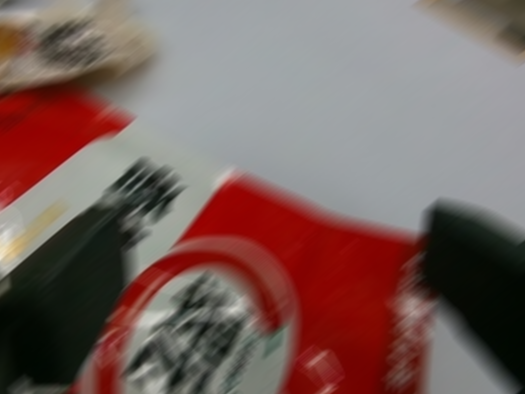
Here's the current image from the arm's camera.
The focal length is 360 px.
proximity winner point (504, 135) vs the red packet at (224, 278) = red packet at (224, 278)
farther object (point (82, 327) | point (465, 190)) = point (465, 190)
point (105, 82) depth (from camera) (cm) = 20.0
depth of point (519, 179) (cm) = 23.8
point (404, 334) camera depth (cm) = 13.6
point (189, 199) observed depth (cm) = 16.2
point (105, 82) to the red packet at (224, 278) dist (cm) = 13.6
